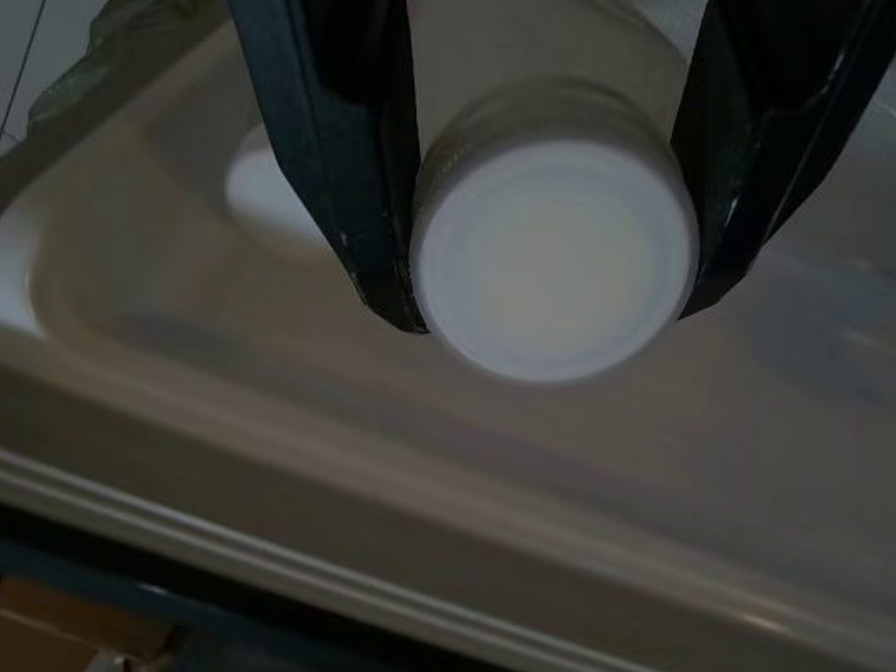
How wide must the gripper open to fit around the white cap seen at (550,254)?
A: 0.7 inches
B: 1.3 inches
B
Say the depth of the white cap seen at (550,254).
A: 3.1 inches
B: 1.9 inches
A
